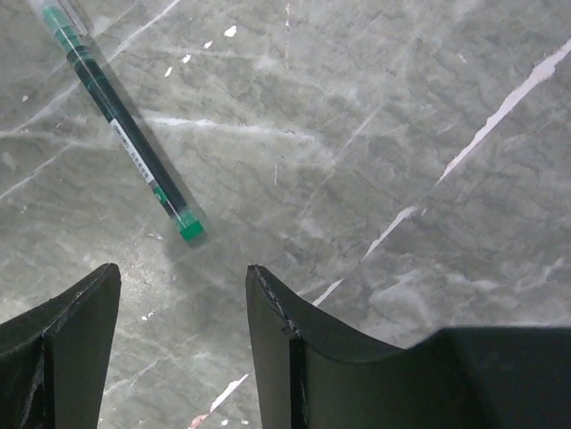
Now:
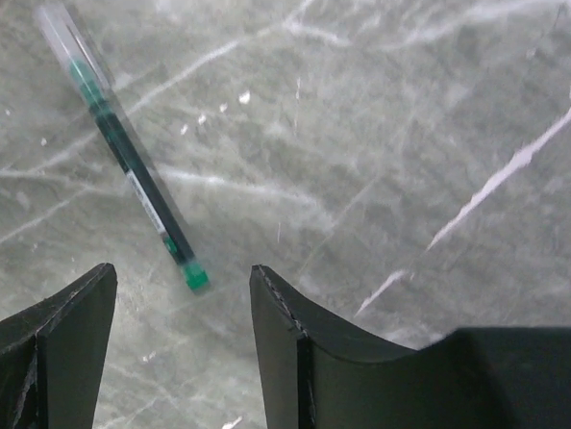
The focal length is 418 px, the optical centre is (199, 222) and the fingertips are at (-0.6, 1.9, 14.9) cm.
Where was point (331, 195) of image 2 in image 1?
[330, 130]
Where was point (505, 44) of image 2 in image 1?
out of view
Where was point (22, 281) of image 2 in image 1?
[14, 245]
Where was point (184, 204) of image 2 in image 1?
[173, 152]
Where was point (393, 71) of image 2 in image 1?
out of view
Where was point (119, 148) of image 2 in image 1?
[101, 97]
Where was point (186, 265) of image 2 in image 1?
[179, 217]
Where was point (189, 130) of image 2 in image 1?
[174, 71]
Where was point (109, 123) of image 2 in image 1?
[88, 71]
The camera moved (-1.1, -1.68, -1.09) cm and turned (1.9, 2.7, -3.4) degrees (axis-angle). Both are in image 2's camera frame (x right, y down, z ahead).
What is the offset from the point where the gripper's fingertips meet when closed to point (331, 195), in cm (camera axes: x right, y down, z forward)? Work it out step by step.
Match in image 1: (330, 130)
Lens distortion: small
Without the rotation = (330, 130) rotated by (-1.9, -2.7, 3.4) degrees = (313, 153)
Shift in y = 153 − 195 = -42 px
Pixels from centre = 153 − 222 = -69 px
Depth = (focal length × move down − pixels from centre × move ahead) / shift = (418 × (-1.68) − (-69) × (-1.09)) / (-42) = (-702.24 − 75.21) / (-42) = -777.45 / (-42) = 18.5 cm
Right of the camera = (x − centre x) × depth / focal length = (331 − 199) × 18.5 / 418 = 5.8 cm
Down from the camera = (y − centre y) × depth / focal length = (195 − 222) × 18.5 / 418 = -1.2 cm
From the fingertips = (right, down, depth) − fingertips = (5.8, -1.2, 18.5) − (-0.6, 1.9, 14.9) = (6.4, -3.1, 3.6) cm
Is that point where the fingertips would close? no
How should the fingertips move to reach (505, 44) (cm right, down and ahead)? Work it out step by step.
Match in image 1: out of view, so can't triangulate
Estimated depth ≈ 16.7 cm
Right of the camera ≈ 12.4 cm
Down from the camera ≈ -7.2 cm
From the fingertips = (right, down, depth) − fingertips = (12.4, -7.2, 16.7) − (-0.6, 1.9, 14.9) = (13.0, -9.1, 1.8) cm
Is that point where the fingertips would close? no
